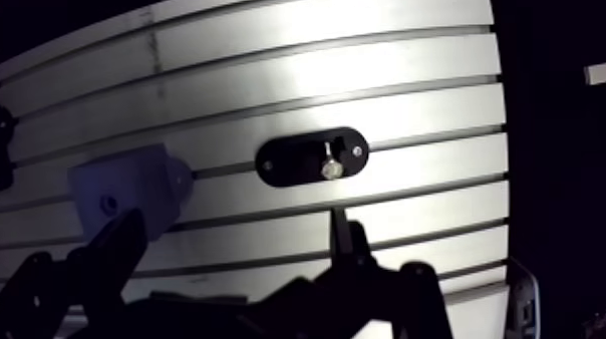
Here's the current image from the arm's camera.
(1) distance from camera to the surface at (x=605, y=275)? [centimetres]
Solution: 141.4
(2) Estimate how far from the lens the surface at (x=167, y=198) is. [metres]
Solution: 0.343
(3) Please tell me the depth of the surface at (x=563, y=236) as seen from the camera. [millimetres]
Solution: 1325
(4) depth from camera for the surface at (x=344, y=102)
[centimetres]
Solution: 34.5
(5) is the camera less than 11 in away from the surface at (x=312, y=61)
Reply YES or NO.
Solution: NO
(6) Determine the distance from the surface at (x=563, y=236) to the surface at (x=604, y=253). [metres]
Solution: 0.378
